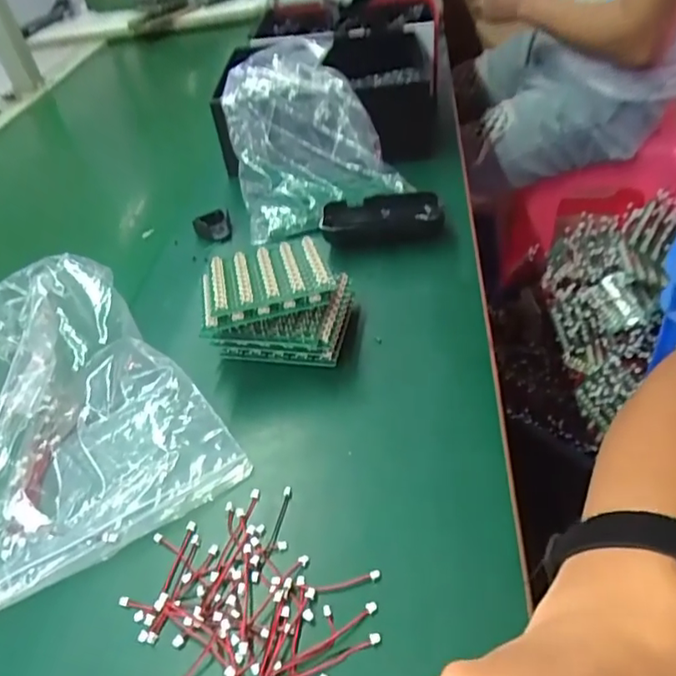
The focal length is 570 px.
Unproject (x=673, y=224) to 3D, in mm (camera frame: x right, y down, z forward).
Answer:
(458, -156, 778)

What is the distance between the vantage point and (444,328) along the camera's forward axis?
17.60 inches

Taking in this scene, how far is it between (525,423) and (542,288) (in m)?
0.25

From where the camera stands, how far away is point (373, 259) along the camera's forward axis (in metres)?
0.53

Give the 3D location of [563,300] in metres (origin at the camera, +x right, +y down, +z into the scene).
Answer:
(0.344, -0.058, 0.867)

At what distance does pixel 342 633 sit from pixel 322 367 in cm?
17.9

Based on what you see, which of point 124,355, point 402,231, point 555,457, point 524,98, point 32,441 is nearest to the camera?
point 32,441

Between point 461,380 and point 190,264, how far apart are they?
28.7 centimetres

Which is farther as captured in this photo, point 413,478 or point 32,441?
point 32,441

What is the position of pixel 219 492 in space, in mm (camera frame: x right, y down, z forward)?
(-73, 95, 349)

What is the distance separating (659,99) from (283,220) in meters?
0.95

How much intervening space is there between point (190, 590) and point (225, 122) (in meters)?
0.46

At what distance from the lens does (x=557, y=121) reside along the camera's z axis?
1.09 meters

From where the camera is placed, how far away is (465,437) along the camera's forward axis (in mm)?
367

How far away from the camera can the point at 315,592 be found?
0.30m

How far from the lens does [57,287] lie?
1.323 feet

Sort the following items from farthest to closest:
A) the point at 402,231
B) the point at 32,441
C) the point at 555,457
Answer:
the point at 555,457 > the point at 402,231 > the point at 32,441

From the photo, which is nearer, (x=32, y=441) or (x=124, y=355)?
(x=32, y=441)

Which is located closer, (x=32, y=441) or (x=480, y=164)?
(x=32, y=441)

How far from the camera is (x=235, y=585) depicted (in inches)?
12.04

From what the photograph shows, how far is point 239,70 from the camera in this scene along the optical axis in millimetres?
639

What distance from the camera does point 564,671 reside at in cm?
16.1

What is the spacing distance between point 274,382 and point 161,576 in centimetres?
14.7
